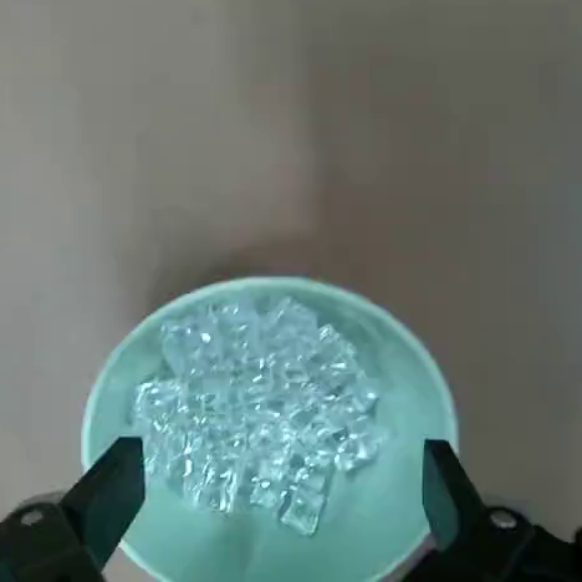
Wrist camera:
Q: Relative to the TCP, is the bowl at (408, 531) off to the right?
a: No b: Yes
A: b
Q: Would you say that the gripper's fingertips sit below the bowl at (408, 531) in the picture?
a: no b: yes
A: a
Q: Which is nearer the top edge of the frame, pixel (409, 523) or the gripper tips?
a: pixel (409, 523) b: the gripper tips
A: b
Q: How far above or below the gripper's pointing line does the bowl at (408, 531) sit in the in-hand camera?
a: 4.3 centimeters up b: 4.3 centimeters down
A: b
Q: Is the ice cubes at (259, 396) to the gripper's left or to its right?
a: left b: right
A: a
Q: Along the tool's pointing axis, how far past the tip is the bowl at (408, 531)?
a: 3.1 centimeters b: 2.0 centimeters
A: b
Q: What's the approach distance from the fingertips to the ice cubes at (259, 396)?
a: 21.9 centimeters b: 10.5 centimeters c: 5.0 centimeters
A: c
